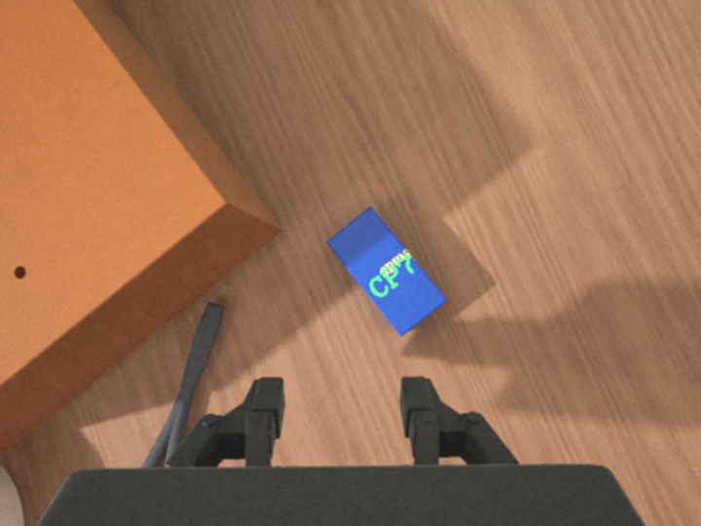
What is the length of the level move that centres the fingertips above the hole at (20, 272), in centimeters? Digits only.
11.3
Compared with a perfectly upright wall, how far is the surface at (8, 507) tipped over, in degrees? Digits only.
13
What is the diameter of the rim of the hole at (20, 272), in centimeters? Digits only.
0.4
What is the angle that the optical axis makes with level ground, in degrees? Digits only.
84
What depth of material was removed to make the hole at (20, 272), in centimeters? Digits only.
0.3
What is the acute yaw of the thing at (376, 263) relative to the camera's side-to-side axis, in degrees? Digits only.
51
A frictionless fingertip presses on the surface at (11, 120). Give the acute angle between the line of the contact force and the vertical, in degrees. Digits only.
0
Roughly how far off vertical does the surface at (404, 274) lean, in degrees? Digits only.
90
